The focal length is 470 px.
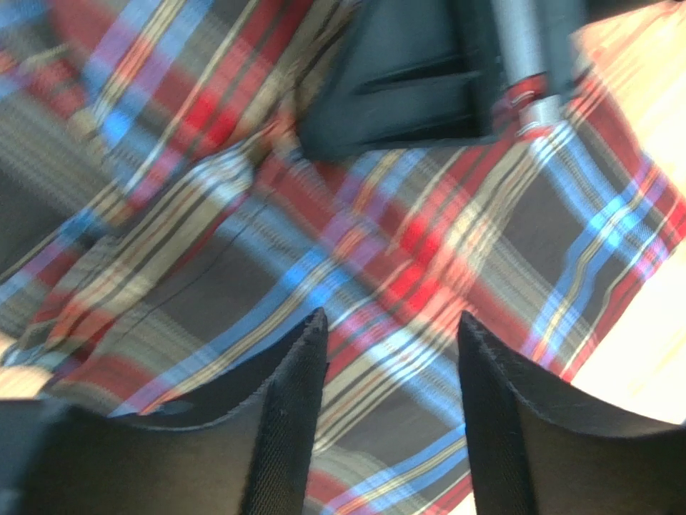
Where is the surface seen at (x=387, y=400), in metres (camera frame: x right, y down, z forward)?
(0.020, 0.064, 0.207)

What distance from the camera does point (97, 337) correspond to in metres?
0.184

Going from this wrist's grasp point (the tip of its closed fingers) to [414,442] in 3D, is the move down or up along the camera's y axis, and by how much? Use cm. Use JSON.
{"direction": "down", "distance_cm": 6.8}

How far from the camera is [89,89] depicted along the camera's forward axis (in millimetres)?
165

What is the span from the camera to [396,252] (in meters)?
0.204

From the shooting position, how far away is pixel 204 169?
7.06 inches

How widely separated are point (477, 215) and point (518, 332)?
0.060m

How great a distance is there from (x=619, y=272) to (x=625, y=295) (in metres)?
0.014

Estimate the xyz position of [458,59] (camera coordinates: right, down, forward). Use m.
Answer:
(0.039, -0.066, 0.152)

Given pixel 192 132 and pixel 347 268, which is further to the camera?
pixel 347 268

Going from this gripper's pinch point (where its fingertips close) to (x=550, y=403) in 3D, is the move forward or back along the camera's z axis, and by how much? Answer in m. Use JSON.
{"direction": "back", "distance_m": 0.074}

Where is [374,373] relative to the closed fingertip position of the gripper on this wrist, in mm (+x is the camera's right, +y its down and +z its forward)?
(-2, 30, 54)

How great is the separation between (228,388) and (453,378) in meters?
0.140

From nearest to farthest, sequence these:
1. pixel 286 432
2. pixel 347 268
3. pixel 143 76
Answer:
pixel 286 432 → pixel 143 76 → pixel 347 268

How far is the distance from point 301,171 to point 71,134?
3.30 inches

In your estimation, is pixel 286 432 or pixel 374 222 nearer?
pixel 286 432

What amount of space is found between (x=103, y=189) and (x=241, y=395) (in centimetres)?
13.7

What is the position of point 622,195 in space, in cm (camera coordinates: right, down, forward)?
(14.9, -3.3, 23.1)

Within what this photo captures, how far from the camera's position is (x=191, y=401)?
80 mm

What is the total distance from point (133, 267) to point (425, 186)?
12.0 cm

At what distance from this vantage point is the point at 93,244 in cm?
18.6

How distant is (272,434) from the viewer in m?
0.082

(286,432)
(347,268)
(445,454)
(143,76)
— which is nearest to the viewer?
(286,432)

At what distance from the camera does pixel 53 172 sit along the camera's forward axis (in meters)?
0.181

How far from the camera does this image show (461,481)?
23.2 cm

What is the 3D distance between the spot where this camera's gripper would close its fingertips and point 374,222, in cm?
6.5
